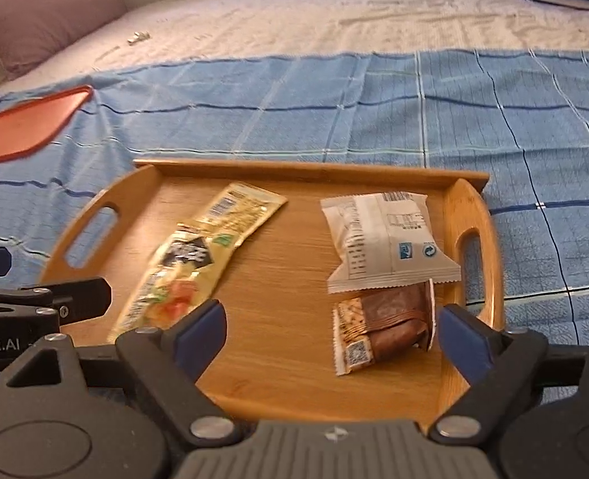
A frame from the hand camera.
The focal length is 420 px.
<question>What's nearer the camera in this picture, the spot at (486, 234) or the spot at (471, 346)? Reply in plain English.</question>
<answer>Looks like the spot at (471, 346).</answer>
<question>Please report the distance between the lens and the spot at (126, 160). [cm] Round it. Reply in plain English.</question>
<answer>50 centimeters or so.</answer>
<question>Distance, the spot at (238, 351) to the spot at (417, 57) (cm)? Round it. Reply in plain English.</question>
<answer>Best guess: 56 centimeters.</answer>
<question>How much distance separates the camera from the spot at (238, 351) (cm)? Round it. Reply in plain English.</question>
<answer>The depth is 28 centimeters.</answer>
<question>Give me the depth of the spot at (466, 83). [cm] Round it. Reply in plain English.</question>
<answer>Maybe 52 centimeters.</answer>
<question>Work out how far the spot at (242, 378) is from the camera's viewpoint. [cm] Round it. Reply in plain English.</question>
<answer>It's roughly 27 centimeters from the lens.</answer>
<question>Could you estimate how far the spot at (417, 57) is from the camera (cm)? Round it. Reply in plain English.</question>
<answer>Roughly 63 centimeters from the viewpoint.</answer>
